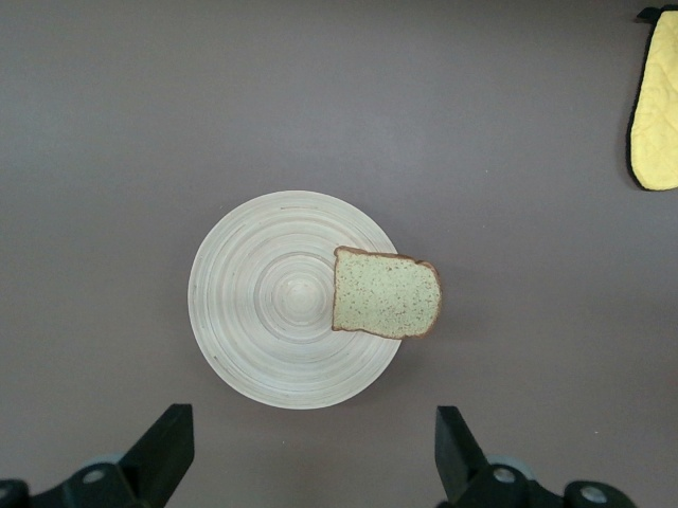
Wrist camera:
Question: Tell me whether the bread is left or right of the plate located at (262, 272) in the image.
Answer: right

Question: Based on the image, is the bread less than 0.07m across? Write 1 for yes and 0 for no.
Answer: 0

